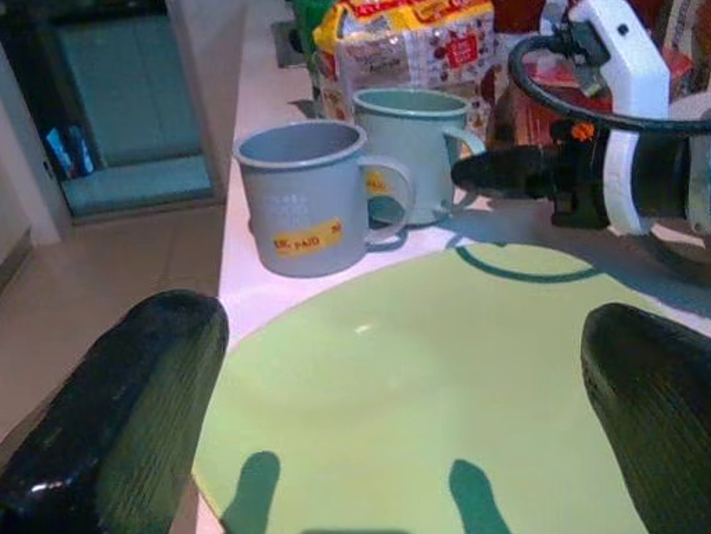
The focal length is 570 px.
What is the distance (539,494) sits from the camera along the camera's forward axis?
0.209m

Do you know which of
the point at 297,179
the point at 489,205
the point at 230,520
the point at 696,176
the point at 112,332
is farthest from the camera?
the point at 489,205

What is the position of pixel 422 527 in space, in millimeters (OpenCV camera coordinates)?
(24, 94, 201)

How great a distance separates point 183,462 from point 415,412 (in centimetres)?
18.1

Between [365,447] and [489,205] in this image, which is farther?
[489,205]

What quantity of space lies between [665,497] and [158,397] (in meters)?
0.068

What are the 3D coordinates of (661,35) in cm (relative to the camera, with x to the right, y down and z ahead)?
(25.4, -19.2, 46.8)

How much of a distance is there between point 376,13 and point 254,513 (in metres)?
0.410

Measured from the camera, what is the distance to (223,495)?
210 mm

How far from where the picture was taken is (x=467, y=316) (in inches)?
11.93

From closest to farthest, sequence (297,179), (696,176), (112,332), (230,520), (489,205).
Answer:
1. (112,332)
2. (230,520)
3. (696,176)
4. (297,179)
5. (489,205)

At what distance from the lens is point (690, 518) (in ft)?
0.229

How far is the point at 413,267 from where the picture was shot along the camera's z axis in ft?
1.120

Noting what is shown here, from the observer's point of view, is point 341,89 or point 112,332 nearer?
point 112,332

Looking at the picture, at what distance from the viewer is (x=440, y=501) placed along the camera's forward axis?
211mm

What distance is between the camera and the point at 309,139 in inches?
15.20

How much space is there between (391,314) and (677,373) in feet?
0.783

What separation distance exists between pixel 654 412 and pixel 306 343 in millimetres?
226

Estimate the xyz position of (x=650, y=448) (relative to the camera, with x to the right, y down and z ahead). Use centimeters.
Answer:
(4.1, 2.6, 7.8)

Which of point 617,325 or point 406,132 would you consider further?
point 406,132

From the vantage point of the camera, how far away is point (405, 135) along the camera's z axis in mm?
362

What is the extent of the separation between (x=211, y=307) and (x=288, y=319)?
0.213 meters

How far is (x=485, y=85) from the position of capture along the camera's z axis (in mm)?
491
